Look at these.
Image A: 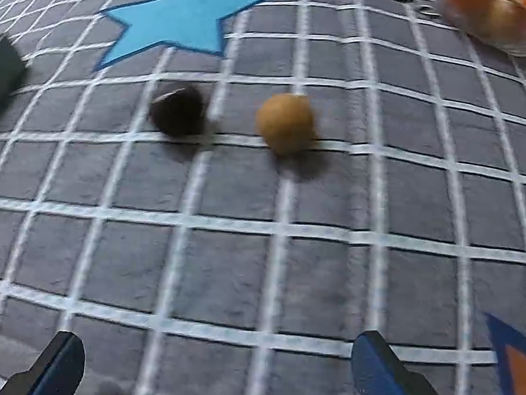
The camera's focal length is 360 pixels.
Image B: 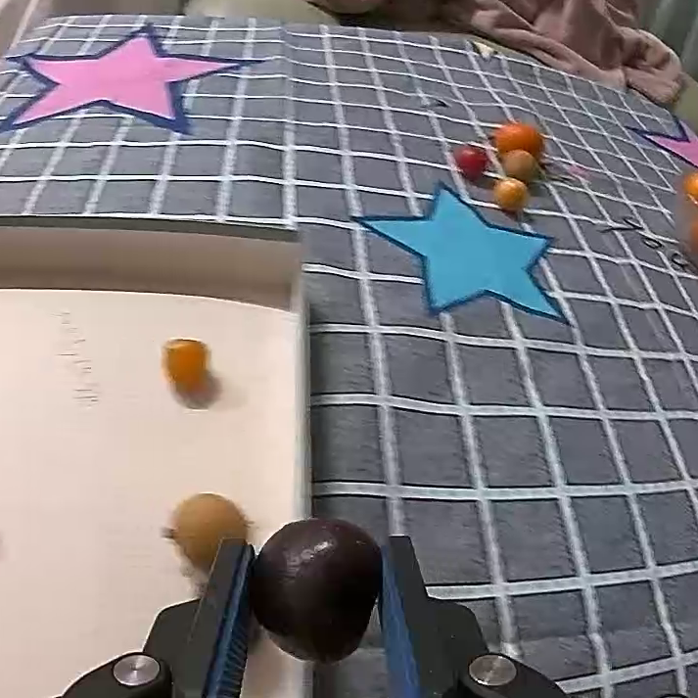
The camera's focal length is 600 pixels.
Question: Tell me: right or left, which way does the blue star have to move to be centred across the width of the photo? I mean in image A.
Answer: Right

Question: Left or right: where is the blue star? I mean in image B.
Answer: Right

